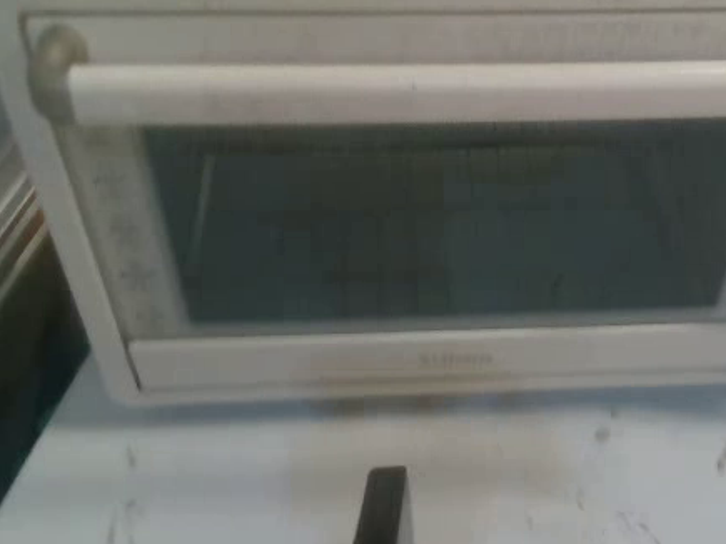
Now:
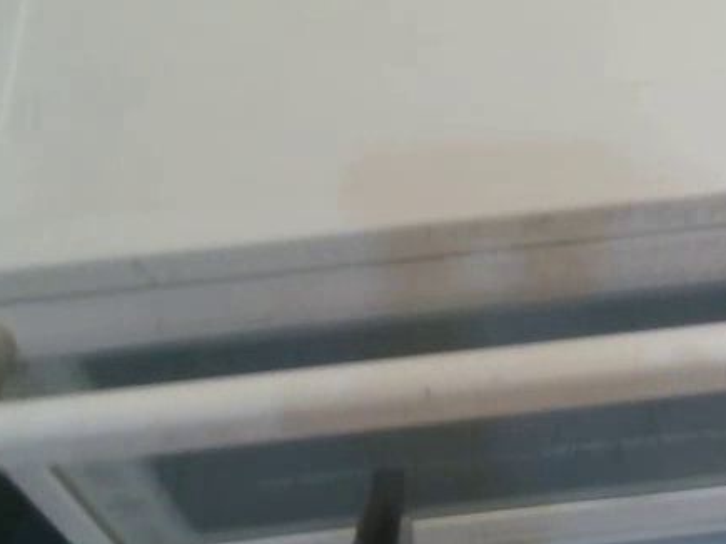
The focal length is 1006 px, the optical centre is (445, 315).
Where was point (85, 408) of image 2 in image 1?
[149, 73]
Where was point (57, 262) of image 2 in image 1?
out of view
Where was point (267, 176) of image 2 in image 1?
out of view
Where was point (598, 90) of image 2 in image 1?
out of view
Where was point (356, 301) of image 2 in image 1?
[359, 50]
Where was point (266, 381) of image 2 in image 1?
[289, 70]
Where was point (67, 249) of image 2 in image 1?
out of view
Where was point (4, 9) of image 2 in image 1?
out of view
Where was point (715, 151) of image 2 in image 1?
out of view
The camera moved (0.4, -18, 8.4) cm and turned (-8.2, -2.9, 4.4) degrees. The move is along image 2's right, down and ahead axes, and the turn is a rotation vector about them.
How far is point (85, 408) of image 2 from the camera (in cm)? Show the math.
In image 1: (149, 73)
Lens distortion: small
Corrected for the turn = (149, 73) rotated by (8.2, 2.9, -4.4) degrees = (168, -58)
Shift in y = -58 − 408 = -466 px
Pixels from centre = -58 − 315 = -373 px
Depth = (focal length × move down − pixels from centre × move ahead) / shift = (1006 × (-18) − (-373) × 8.4) / (-466) = (-18108 − (-3133.2)) / (-466) = -14974.8 / (-466) = 32.1 cm
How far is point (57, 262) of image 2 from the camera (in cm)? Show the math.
In image 1: out of view, so can't triangulate
Depth by eye ≈ 33.6 cm
